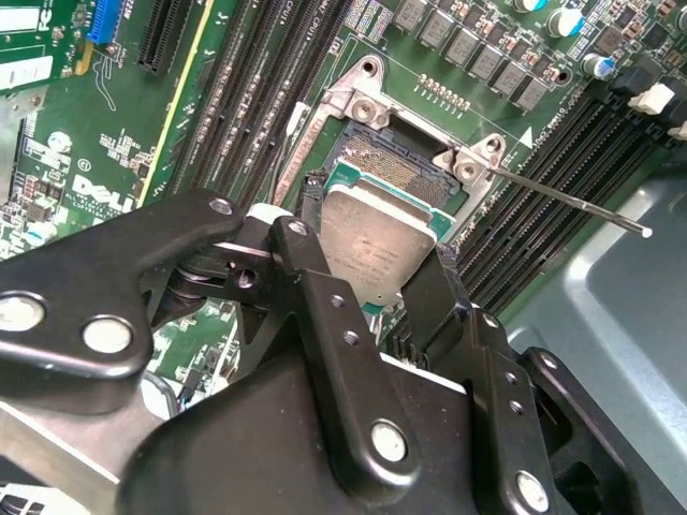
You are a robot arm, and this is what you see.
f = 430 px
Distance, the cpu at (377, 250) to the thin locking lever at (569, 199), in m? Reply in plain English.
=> The actual distance between the cpu at (377, 250) and the thin locking lever at (569, 199) is close to 0.061 m.
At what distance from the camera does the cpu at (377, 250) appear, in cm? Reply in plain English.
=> In this image, the depth of the cpu at (377, 250) is roughly 14.7 cm.
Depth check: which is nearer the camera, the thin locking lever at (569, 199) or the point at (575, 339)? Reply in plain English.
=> In the depth comparison of the thin locking lever at (569, 199) and the point at (575, 339), the closer one is the thin locking lever at (569, 199).
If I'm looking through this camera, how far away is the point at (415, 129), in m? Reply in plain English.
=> The distance from the camera to the point at (415, 129) is 0.162 m.
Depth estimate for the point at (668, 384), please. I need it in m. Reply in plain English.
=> The camera is separated from the point at (668, 384) by 0.134 m.
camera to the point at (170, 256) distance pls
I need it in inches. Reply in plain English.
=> The camera is separated from the point at (170, 256) by 3.4 in.
